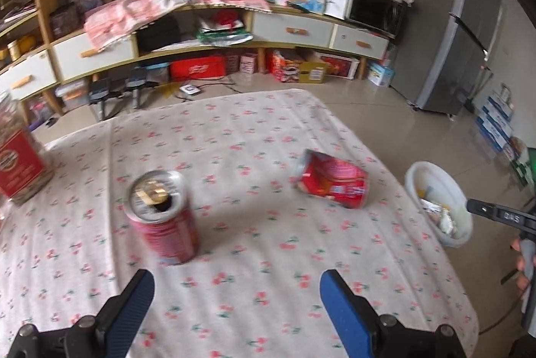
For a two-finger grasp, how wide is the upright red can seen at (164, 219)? 4.5 cm
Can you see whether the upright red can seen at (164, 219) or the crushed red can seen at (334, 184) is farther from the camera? The crushed red can
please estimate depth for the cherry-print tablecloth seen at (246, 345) 18.1 cm
